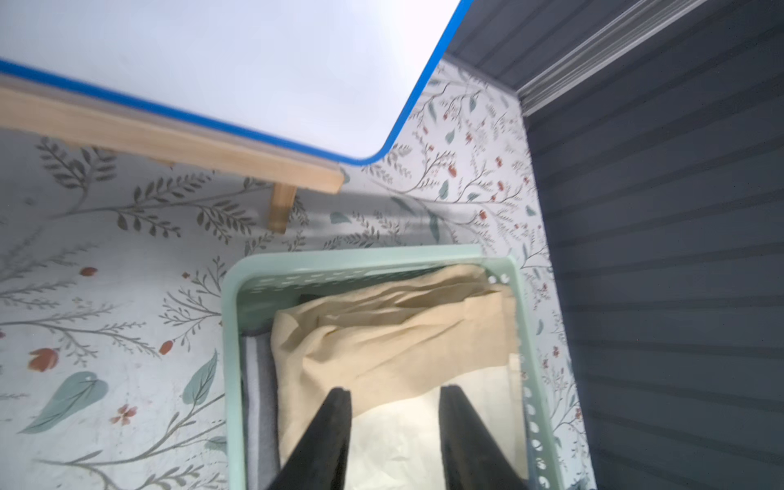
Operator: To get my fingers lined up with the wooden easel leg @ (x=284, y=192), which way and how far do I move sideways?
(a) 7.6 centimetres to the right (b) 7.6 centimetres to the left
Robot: (b)
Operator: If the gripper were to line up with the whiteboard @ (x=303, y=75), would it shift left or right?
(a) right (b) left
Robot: (b)
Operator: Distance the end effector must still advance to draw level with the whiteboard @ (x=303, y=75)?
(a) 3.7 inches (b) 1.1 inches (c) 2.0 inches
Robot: (a)
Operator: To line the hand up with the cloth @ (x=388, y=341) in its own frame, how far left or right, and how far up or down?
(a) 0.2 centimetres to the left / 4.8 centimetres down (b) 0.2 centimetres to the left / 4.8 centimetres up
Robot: (a)
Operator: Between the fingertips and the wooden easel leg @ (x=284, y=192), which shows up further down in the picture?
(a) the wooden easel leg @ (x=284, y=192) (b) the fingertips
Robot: (b)
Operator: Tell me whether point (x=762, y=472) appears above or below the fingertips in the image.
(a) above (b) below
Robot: (b)
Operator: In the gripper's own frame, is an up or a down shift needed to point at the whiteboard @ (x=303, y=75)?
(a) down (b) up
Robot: (b)
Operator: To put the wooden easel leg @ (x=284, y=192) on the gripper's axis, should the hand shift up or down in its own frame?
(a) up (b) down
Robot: (a)
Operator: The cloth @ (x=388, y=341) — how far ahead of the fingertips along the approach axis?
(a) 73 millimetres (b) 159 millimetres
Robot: (a)
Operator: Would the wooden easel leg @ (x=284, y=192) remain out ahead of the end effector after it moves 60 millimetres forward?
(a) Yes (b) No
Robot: (a)
